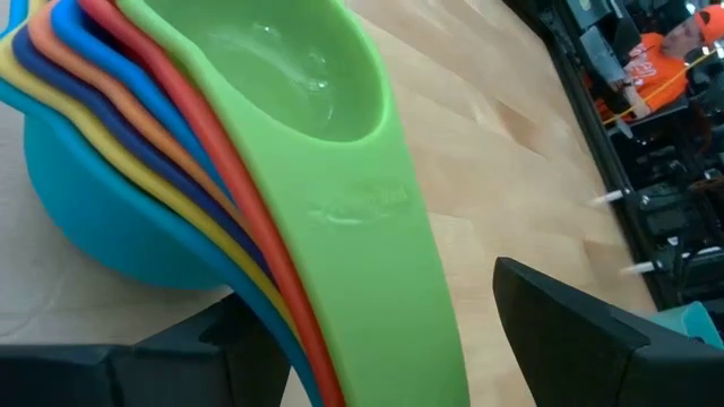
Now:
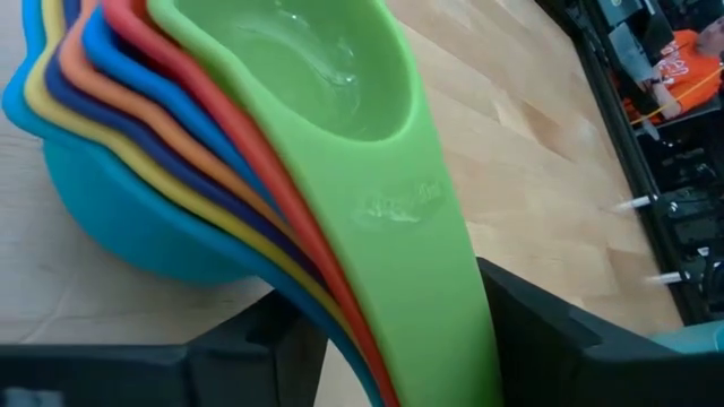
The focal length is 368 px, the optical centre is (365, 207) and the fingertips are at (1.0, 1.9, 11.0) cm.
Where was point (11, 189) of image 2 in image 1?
[1, 187]
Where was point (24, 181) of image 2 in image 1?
[13, 179]
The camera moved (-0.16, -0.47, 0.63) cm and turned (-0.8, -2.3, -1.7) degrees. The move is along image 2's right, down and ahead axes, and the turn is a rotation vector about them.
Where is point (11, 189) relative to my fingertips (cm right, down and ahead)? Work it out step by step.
In image 1: (1, 187)
Lens distortion: small
Corrected for the turn = (1, 187) rotated by (0.8, 2.3, 1.7) degrees = (30, 173)
Disparity in x = 30 - 11 = 19 px
Pixels from centre = 30 - 365 = -335 px
Depth = (focal length · move right - pixels from centre · move ahead) / disparity = (368 · (-0.16) - (-335) · 0.63) / 19 = (-58.88 - (-211.05)) / 19 = 152.17 / 19 = 8.0 cm
Right of the camera = (x - centre x) · depth / focal length = (11 - 365) · 8.0 / 368 = -7.7 cm
Down from the camera = (y - centre y) · depth / focal length = (189 - 207) · 8.0 / 368 = -0.4 cm
From the fingertips = (right, down, depth) - fingertips = (-7.7, -0.4, 8.0) - (1.0, 1.9, 11.0) = (-8.7, -2.3, -3.0) cm
Would the fingertips close on that exact spot? no
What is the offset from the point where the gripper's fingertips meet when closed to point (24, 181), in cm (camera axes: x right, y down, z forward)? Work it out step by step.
In image 1: (13, 179)
Lens distortion: small
Corrected for the turn = (13, 179) rotated by (0.8, 2.3, 1.7) degrees = (41, 165)
Disparity in x = 41 - 24 = 17 px
Pixels from centre = 41 - 365 = -324 px
Depth = (focal length · move right - pixels from centre · move ahead) / disparity = (368 · (-0.16) - (-324) · 0.63) / 17 = (-58.88 - (-204.12)) / 17 = 145.24 / 17 = 8.5 cm
Right of the camera = (x - centre x) · depth / focal length = (24 - 365) · 8.5 / 368 = -7.9 cm
Down from the camera = (y - centre y) · depth / focal length = (181 - 207) · 8.5 / 368 = -0.6 cm
From the fingertips = (right, down, depth) - fingertips = (-7.9, -0.6, 8.5) - (1.0, 1.9, 11.0) = (-8.9, -2.5, -2.5) cm
Would the fingertips close on that exact spot? no
